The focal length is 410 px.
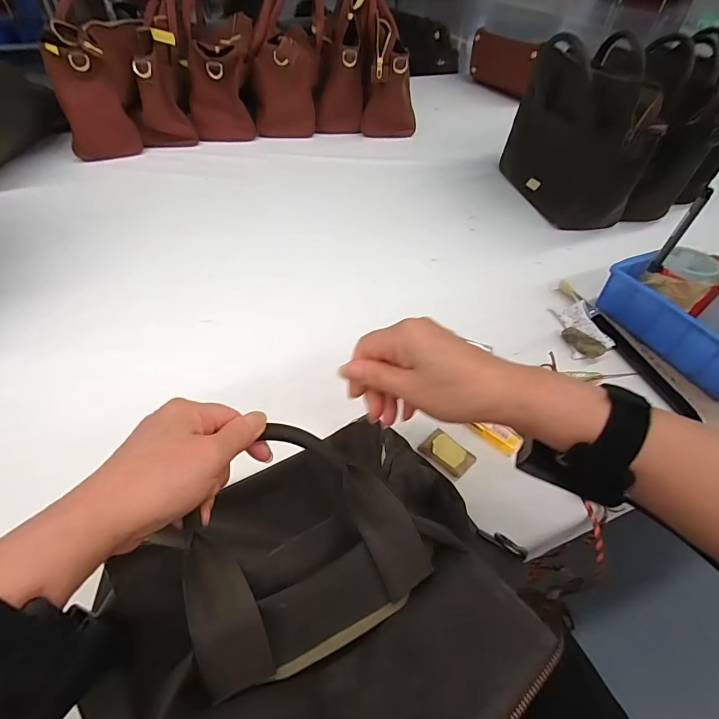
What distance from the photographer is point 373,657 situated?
0.26 m

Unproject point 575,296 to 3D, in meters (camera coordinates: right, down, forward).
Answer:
(0.287, -0.084, 0.541)

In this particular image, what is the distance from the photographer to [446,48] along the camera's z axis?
7.280 ft

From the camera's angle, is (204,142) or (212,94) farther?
(204,142)

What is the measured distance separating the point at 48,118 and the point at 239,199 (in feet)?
1.19

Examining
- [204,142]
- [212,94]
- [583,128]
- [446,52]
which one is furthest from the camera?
[446,52]

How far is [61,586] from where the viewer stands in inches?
7.13

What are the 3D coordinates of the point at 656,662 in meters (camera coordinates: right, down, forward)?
(0.362, 0.369, 0.496)

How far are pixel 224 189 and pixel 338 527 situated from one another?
30.55 inches

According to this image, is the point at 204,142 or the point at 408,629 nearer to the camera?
the point at 408,629

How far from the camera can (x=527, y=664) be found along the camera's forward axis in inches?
9.29

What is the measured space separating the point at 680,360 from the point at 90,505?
1.880 ft

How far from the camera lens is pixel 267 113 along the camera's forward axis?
829 millimetres

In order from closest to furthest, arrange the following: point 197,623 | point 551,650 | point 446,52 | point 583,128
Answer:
point 197,623
point 551,650
point 583,128
point 446,52

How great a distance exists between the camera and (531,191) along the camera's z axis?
2.439ft

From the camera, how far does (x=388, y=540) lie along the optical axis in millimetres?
258

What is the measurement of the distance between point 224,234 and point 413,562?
722 millimetres

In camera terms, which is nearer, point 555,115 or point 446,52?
point 555,115

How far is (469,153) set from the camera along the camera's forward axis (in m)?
0.84

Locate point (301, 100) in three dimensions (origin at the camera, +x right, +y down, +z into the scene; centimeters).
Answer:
(-11.6, -51.6, 81.1)

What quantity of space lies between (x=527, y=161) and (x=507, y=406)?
2.174 ft

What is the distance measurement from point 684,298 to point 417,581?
0.47m

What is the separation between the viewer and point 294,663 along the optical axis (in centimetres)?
24.0
